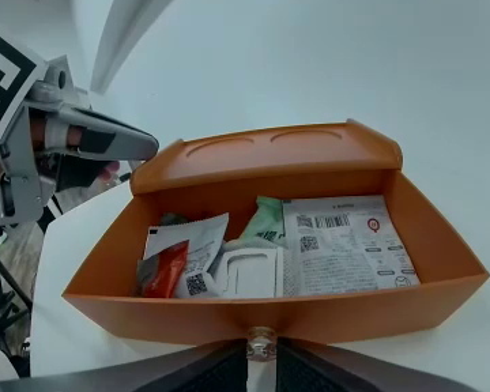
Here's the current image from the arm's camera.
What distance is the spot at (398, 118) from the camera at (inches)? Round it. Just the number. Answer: 13
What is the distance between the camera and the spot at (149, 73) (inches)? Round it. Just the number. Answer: 44
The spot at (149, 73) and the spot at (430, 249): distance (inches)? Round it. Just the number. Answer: 57
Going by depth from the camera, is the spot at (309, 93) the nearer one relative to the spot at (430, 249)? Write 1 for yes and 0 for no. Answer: 0
